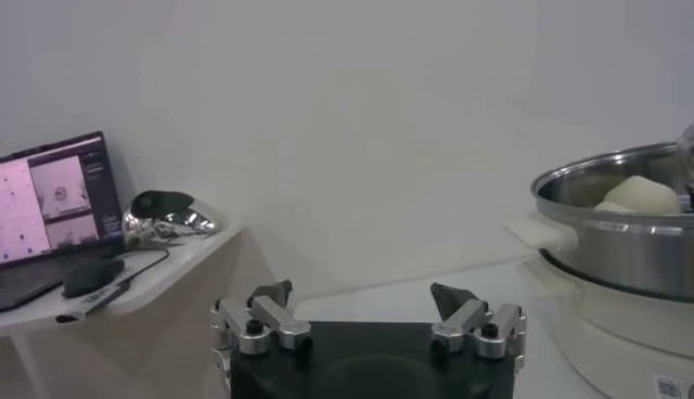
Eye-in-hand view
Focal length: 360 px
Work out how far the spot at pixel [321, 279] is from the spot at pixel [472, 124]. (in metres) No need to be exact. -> 0.45 metres
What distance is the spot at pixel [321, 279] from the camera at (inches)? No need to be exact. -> 31 inches
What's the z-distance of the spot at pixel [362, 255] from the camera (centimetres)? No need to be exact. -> 76 centimetres
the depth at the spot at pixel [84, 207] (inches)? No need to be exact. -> 30 inches
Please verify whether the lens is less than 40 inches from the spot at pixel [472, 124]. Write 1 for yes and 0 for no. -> 1
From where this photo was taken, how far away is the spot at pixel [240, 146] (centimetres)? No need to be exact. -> 74 centimetres
